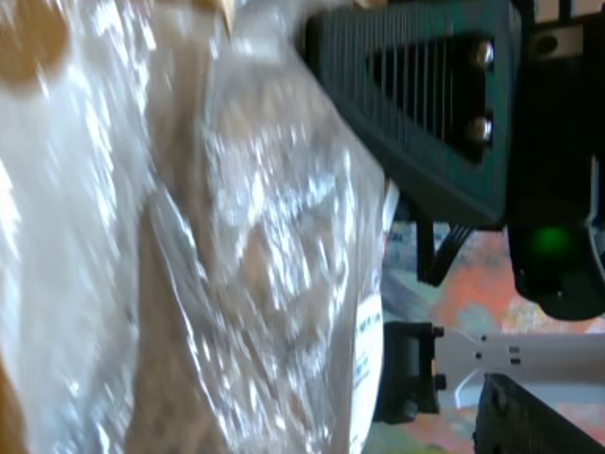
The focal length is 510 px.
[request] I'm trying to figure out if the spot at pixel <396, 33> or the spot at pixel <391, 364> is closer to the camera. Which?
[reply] the spot at pixel <396, 33>
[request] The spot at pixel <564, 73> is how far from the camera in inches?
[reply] 6.0 inches
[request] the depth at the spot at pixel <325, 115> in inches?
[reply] 4.0 inches
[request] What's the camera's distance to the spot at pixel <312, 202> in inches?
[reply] 3.9 inches
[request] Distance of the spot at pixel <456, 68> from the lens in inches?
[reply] 5.2 inches
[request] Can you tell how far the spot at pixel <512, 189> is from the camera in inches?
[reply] 5.8 inches
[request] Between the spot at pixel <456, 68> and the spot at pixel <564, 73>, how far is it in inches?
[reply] 1.7 inches
